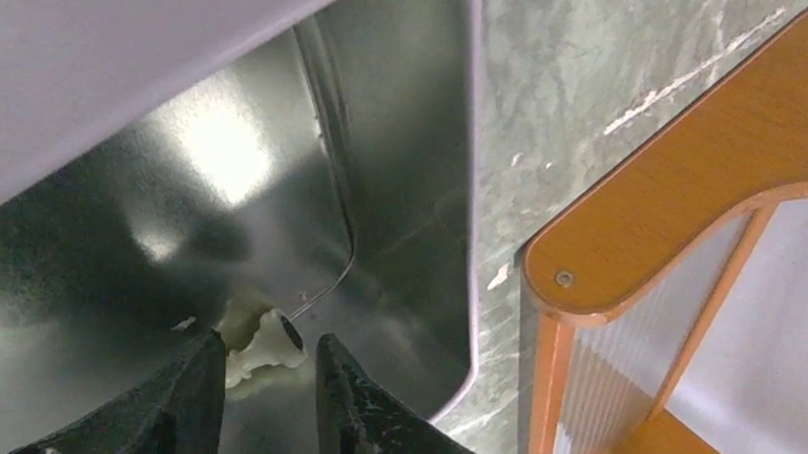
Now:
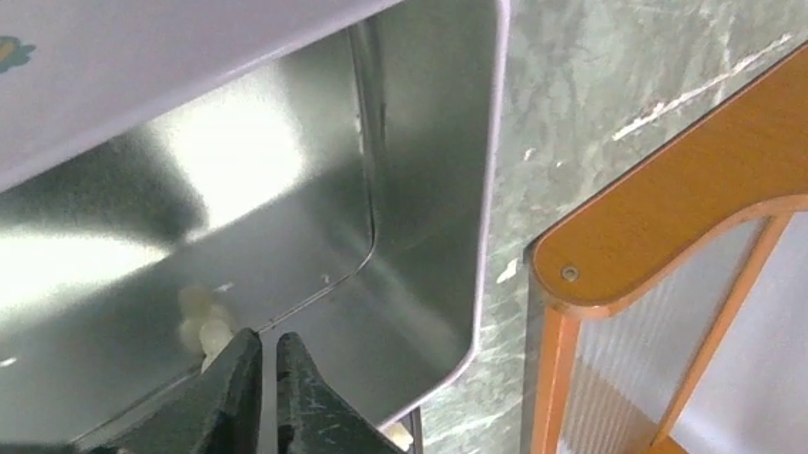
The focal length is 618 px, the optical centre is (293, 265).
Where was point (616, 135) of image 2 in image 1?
[606, 130]
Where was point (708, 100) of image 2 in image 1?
[701, 83]
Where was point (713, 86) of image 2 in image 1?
[705, 68]
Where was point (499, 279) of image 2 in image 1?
[490, 286]
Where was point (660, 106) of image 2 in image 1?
[652, 94]
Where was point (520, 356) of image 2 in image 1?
[514, 355]
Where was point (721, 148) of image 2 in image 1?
[717, 134]
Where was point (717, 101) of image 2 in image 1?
[710, 83]
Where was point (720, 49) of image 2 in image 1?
[713, 30]
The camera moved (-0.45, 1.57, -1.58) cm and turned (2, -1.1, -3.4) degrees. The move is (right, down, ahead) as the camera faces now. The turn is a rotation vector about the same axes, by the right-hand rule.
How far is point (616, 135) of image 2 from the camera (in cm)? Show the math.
Match in image 1: (606, 130)
Lens distortion: small
Corrected for the turn = (606, 130) rotated by (-2, 1.1, 3.4) degrees = (626, 170)
Disparity in y = 170 − 135 = 35 px
Pixels from centre = 170 − 265 = -95 px
Depth = (focal length × move down − pixels from centre × move ahead) ÷ disparity = (618 × 1.57 − (-95) × (-1.58)) ÷ 35 = (970.26 − 150.1) ÷ 35 = 820.16 ÷ 35 = 23.4 cm
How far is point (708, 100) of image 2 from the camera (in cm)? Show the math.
Match in image 1: (701, 83)
Lens distortion: small
Corrected for the turn = (701, 83) rotated by (-2, 1.1, 3.4) degrees = (724, 129)
Disparity in y = 129 − 100 = 29 px
Pixels from centre = 129 − 265 = -136 px
Depth = (focal length × move down − pixels from centre × move ahead) ÷ disparity = (618 × 1.57 − (-136) × (-1.58)) ÷ 29 = (970.26 − 214.88) ÷ 29 = 755.38 ÷ 29 = 26.0 cm
